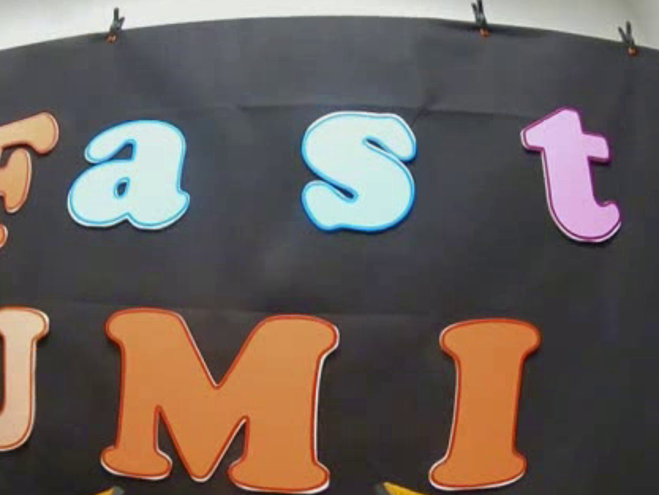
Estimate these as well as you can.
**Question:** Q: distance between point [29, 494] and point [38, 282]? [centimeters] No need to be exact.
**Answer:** Just about 46 cm.

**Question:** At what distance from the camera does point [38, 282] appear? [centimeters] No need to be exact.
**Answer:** Maybe 80 cm.

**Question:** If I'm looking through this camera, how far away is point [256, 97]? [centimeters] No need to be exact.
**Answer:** Around 91 cm.

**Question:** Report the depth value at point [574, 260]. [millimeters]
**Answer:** Depth: 824 mm.

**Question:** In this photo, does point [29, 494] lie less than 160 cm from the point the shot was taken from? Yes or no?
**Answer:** yes

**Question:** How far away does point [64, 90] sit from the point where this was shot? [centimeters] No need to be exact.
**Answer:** Roughly 91 cm.

